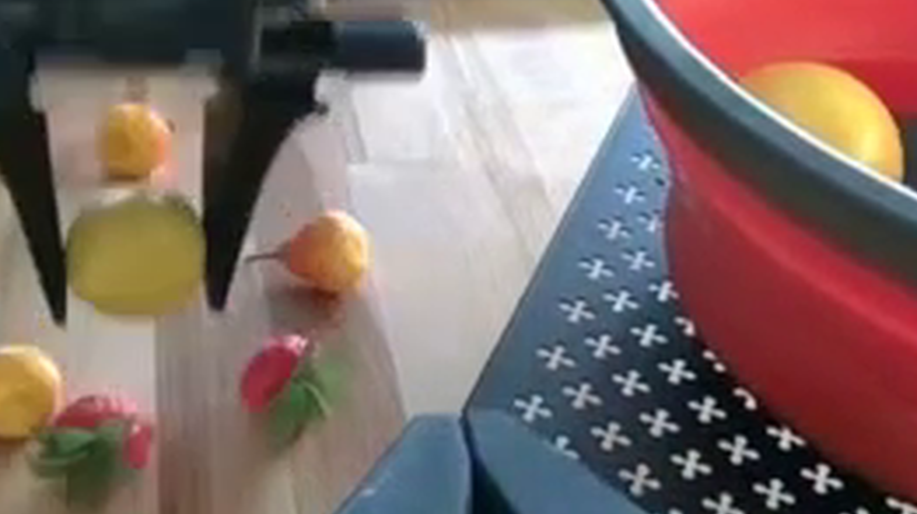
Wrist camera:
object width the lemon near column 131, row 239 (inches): 1.7
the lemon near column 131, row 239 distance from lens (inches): 14.1
